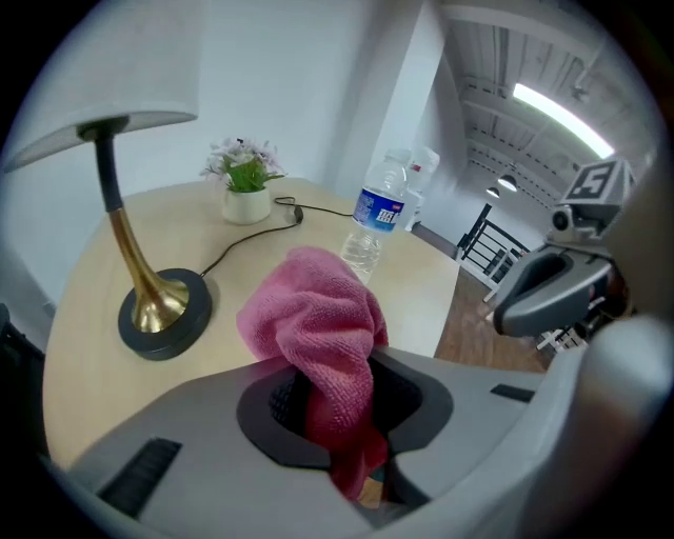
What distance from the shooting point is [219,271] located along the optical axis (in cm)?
22.4

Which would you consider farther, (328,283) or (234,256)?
(234,256)

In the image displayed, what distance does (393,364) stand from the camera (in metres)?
0.07

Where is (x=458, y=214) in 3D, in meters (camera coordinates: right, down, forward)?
(3.409, -1.473, 3.779)

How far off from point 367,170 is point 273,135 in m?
0.64

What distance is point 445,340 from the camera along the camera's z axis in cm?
122.9

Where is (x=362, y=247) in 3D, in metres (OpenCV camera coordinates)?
(0.036, -0.027, 0.234)

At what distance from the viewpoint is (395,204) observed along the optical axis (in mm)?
182

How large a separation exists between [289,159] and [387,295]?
3.145 ft

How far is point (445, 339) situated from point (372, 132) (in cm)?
180.5

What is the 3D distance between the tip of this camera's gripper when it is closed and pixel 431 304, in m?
0.27

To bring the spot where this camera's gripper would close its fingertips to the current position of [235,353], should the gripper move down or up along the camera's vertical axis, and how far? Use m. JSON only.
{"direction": "down", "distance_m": 0.044}

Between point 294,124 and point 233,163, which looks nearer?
point 233,163

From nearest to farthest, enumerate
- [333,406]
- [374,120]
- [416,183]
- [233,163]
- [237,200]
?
1. [333,406]
2. [233,163]
3. [237,200]
4. [374,120]
5. [416,183]

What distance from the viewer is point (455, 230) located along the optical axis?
394.5cm

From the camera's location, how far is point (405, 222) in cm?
163.3

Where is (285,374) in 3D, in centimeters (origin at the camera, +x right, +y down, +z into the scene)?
(-2.5, 5.2, 6.5)

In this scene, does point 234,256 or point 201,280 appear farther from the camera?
point 234,256

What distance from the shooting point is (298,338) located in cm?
6.8

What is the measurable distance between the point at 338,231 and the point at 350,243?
8.68 inches

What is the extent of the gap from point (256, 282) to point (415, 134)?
170.2 cm

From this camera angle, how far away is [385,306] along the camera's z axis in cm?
26.5

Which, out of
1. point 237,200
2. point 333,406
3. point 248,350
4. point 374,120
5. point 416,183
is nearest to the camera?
point 333,406

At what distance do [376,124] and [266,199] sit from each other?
988 millimetres

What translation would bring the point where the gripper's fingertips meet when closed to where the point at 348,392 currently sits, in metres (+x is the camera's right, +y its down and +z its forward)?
(-0.003, 0.008, -0.045)

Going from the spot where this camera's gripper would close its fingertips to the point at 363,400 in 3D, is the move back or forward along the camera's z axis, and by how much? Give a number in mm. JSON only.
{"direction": "back", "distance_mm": 44}

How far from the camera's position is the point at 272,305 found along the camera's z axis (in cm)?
8.1
